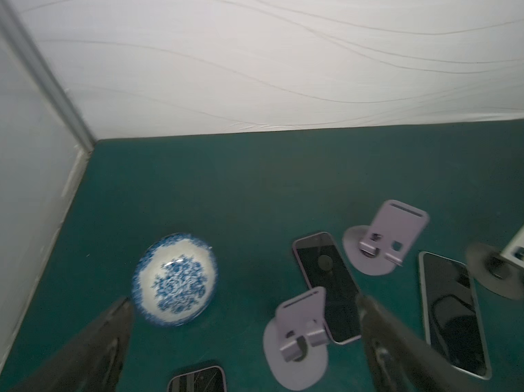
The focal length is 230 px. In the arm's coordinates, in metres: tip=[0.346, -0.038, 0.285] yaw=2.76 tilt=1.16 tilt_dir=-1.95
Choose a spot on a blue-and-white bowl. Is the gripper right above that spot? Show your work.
Blue-and-white bowl: pixel (174, 280)
Spot straight below the gripper: (244, 361)
Error right in the image ~ -0.109 m
Error up in the image ~ 0.095 m
Image right, in the arm's axes = (cos(yaw), sin(yaw)) = (cos(2.76), sin(2.76)) = (-0.928, 0.372)
Image up, in the arm's axes = (-sin(yaw), cos(yaw)) = (-0.372, -0.928)
Move = error right * image right + error up * image up = -0.109 * (-0.928, 0.372) + 0.095 * (-0.372, -0.928) = (0.066, -0.129) m
New position = tip + move = (0.346, -0.038) + (0.066, -0.129) = (0.412, -0.167) m
Length of the move = sqrt(0.066**2 + (-0.129)**2) = 0.145 m
Lined up (within 0.02 m)? 0.145 >= 0.02, so no
